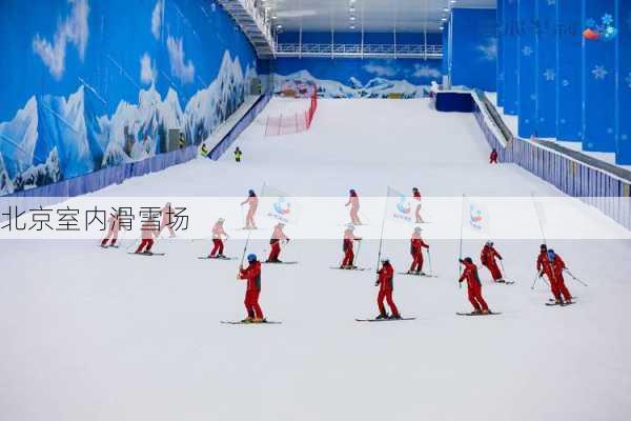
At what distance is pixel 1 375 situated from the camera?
7320 mm

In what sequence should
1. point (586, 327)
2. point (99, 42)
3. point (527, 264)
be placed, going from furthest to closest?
point (99, 42) → point (527, 264) → point (586, 327)

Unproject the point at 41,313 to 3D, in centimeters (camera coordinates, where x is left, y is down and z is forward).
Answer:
(312, 117, 947)

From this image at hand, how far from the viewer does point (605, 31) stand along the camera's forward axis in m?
23.3

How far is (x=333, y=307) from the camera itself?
10164 millimetres

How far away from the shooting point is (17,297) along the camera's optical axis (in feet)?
33.4

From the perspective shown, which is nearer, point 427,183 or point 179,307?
point 179,307

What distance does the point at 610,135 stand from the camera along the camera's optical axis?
79.2 ft

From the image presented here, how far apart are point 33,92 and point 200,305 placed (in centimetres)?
933

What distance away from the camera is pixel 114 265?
12.4 meters

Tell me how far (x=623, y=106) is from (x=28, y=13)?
1438cm

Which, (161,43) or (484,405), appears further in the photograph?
(161,43)

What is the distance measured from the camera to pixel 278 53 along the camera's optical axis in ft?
179

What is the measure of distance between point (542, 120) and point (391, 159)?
588 cm

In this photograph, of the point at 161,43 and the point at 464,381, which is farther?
the point at 161,43

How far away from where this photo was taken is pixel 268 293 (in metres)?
10.9

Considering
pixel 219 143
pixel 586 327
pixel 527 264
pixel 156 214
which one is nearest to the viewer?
pixel 586 327

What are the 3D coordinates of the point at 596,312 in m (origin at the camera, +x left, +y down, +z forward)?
(-3.41, 1.23, 10.09)

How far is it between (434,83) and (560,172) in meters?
26.4

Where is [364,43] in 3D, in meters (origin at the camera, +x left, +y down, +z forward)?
(-3.31, -11.28, 56.34)

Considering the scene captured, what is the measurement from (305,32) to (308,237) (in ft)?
141

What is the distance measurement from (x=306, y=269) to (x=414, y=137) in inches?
919

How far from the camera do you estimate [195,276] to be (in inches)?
465
